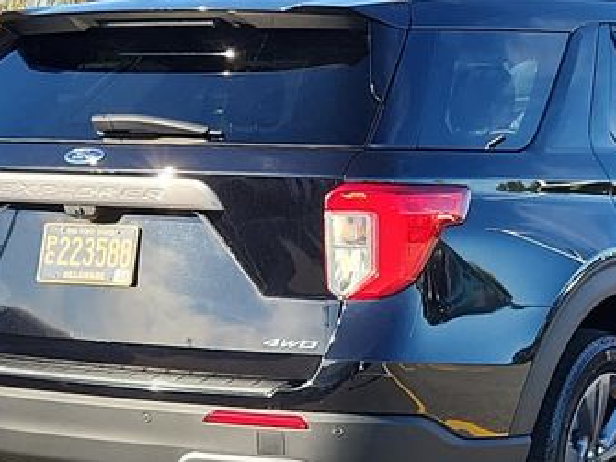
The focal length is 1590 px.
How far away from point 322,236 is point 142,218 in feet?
1.62

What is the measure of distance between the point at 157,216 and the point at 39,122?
1.85ft

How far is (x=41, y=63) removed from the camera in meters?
4.66

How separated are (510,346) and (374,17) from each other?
0.95m

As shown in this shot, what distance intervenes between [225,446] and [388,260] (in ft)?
2.03

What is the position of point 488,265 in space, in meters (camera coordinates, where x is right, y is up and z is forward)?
(0.46, -0.09, 4.09)

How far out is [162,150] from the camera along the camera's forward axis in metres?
4.18

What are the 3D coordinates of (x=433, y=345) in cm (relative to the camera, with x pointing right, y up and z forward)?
(31, -29, 398)

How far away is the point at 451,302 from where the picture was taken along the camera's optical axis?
401cm

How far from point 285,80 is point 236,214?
427 millimetres

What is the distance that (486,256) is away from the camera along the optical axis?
4.09 metres

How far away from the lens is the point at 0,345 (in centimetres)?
433

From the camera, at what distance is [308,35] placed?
4274 millimetres

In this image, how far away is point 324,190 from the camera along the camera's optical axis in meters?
4.00

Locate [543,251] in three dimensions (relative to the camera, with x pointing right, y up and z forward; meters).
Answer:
(0.64, -0.05, 4.27)

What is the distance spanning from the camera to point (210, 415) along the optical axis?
3973 mm

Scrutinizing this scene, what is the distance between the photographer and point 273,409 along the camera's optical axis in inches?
155

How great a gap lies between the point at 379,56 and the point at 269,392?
37.3 inches
